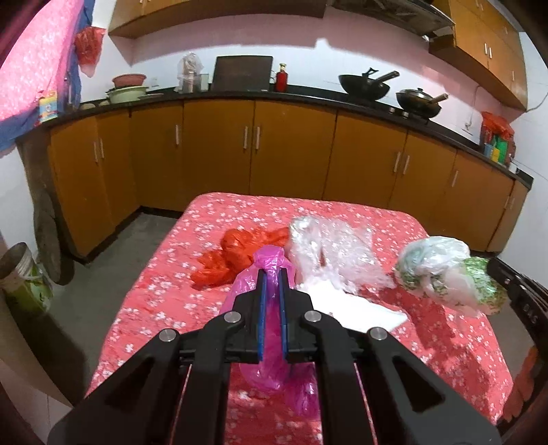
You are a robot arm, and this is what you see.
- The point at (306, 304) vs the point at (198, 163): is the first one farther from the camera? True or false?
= False.
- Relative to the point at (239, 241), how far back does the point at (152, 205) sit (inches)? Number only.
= 38.4
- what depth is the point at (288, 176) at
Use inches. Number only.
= 40.2
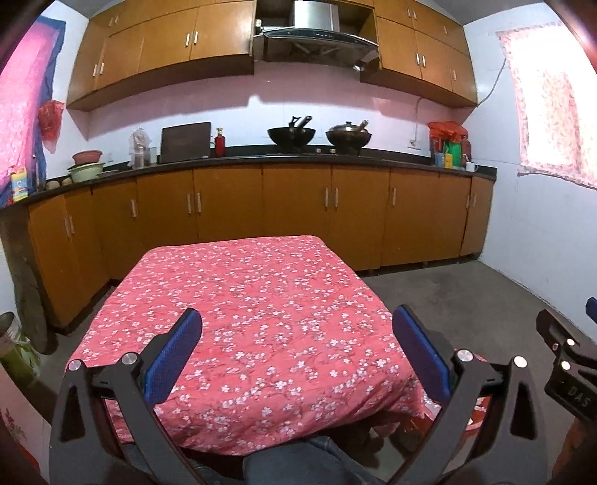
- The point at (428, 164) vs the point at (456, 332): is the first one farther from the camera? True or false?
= True.
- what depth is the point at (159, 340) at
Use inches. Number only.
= 3.2
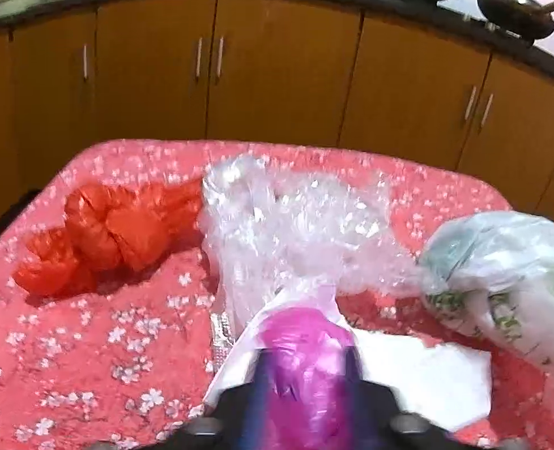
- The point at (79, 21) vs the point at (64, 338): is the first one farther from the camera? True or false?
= True.
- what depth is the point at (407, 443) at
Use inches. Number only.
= 2.4
